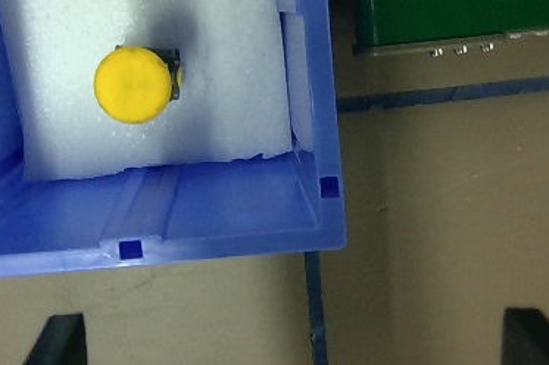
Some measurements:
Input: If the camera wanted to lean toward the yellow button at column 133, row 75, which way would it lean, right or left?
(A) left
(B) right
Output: (A) left
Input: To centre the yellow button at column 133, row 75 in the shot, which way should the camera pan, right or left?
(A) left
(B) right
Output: (A) left
